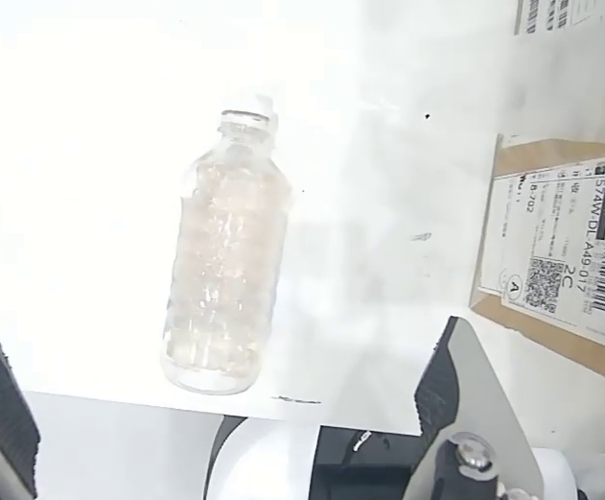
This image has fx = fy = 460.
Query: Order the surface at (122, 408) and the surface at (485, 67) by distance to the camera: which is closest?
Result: The surface at (485, 67)
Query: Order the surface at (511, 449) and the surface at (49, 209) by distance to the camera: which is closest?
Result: The surface at (511, 449)
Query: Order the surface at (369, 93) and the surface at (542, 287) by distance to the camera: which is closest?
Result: The surface at (542, 287)
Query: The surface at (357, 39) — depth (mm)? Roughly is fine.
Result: About 317mm
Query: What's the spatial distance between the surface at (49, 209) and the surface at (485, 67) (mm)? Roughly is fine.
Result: About 307mm
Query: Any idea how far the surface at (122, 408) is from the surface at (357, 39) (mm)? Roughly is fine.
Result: About 903mm
